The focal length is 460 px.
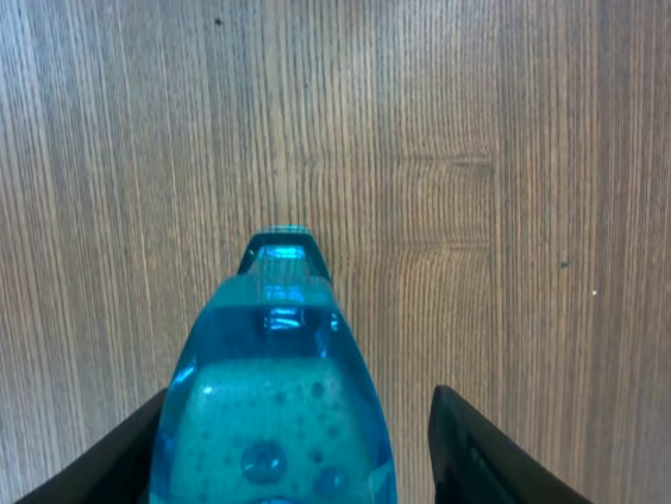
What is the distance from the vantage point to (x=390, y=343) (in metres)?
0.205

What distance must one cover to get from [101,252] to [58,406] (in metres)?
0.071

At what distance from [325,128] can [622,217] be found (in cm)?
14.2

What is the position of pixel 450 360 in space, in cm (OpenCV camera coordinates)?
(5.2, 5.0, 21.1)

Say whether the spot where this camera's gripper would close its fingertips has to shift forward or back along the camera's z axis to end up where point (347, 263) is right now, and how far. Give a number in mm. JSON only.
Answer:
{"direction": "forward", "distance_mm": 103}

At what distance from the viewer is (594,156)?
20.6cm

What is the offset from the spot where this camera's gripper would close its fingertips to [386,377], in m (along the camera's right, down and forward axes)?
(0.029, 0.023, 0.113)

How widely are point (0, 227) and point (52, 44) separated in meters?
0.076

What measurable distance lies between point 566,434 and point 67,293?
0.239 meters

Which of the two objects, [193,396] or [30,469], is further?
[30,469]

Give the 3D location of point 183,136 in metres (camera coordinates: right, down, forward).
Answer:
(-0.062, -0.047, 0.181)

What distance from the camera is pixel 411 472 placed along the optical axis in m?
0.216

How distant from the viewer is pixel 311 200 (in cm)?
19.1

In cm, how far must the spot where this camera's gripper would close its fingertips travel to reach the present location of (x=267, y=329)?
3.7

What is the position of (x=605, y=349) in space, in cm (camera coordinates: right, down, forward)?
(12.8, 4.6, 22.1)

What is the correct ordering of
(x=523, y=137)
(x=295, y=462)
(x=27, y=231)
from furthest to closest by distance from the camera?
(x=523, y=137), (x=27, y=231), (x=295, y=462)

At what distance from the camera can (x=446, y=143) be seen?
0.644ft

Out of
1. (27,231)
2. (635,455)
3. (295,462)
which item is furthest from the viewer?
(635,455)

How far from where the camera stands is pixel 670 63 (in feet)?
0.672

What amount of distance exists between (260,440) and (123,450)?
23 millimetres

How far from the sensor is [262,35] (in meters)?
0.180

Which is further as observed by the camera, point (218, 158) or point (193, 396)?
point (218, 158)

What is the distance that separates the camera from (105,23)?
0.559ft

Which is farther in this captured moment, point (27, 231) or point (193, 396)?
point (27, 231)

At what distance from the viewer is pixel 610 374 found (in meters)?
0.223

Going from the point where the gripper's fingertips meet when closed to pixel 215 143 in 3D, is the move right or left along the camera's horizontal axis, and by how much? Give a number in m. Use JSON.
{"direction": "left", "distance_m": 0.042}

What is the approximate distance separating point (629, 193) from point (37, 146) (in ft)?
0.838
